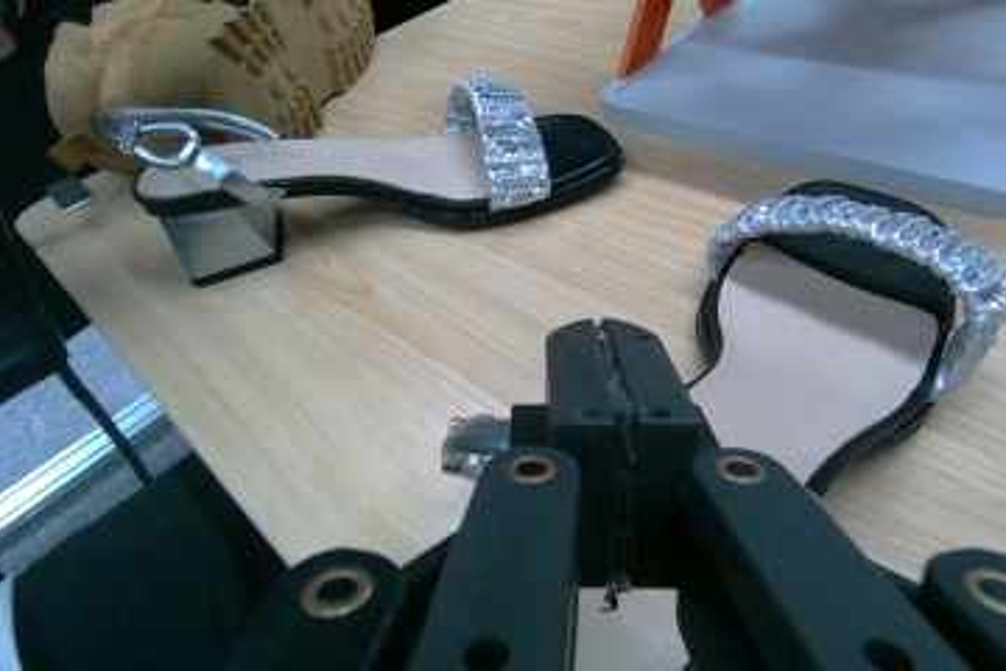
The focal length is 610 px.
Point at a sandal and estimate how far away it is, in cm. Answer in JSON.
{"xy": [468, 185], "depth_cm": 31.4}
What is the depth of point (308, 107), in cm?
41.0
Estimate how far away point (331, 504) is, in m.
0.211
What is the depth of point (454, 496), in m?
0.206
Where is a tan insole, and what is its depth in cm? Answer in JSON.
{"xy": [825, 356], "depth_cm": 20.3}
